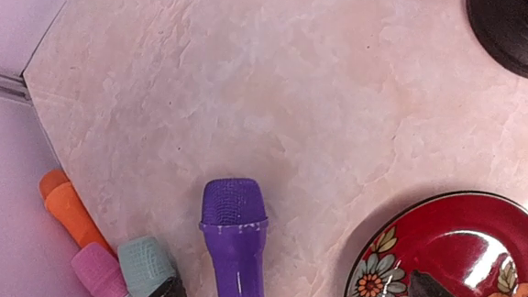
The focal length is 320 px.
Query: To find the sparkly microphone near <94, 265> in the image after spotting the purple microphone near <233, 225>, should I look right or left?
(A) left (B) right
Result: A
Query: After rotating the picture half a turn, is the sparkly microphone near <94, 265> on the left or right of the purple microphone near <233, 225>?
(A) right (B) left
Result: A
